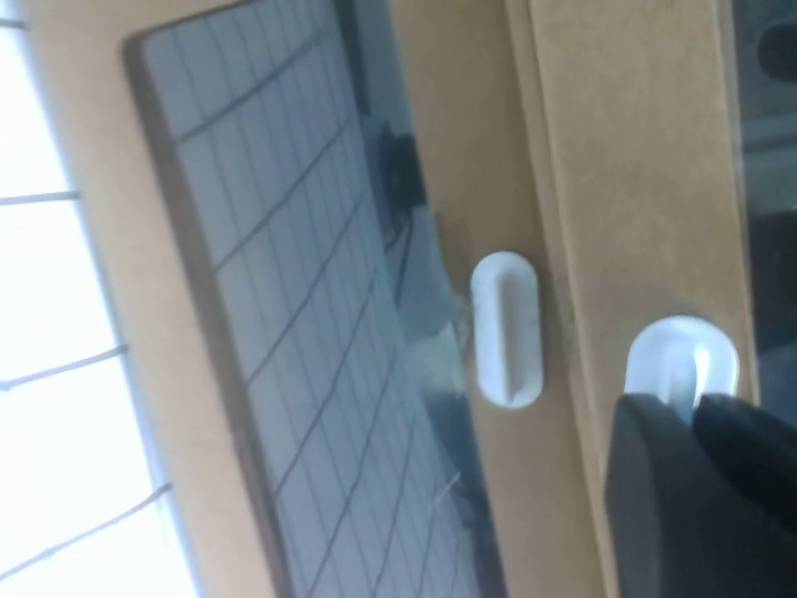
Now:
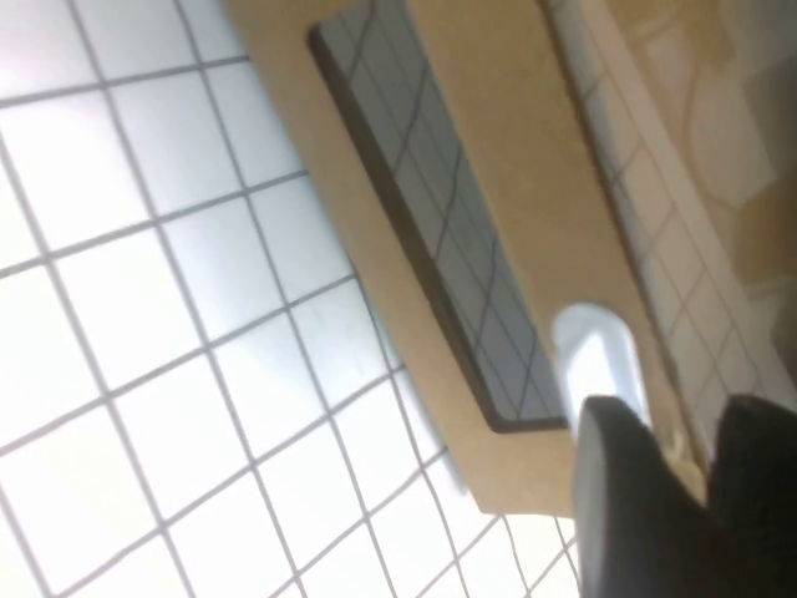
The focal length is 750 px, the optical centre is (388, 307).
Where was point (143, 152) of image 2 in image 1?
out of view
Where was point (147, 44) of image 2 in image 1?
out of view
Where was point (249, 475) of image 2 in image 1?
out of view
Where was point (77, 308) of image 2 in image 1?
out of view
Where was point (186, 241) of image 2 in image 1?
out of view
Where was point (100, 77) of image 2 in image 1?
out of view
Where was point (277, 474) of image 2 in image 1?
out of view
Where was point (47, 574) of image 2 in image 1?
out of view
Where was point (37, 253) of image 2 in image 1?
out of view
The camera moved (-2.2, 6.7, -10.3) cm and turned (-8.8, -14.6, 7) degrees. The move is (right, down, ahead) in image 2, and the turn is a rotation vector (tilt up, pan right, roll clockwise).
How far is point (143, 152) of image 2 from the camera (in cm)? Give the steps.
Match in image 1: out of view, so can't triangulate
Depth by eye ≈ 27.1 cm
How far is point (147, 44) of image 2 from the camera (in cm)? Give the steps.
Match in image 1: out of view, so can't triangulate
Depth by eye ≈ 27.9 cm
